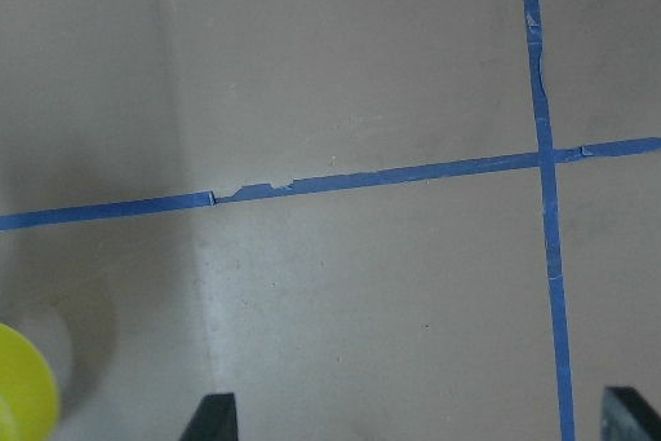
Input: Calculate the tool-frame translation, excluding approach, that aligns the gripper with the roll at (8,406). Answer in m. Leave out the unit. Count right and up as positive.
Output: [-0.217, -0.081]
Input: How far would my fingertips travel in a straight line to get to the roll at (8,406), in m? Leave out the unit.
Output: 0.286
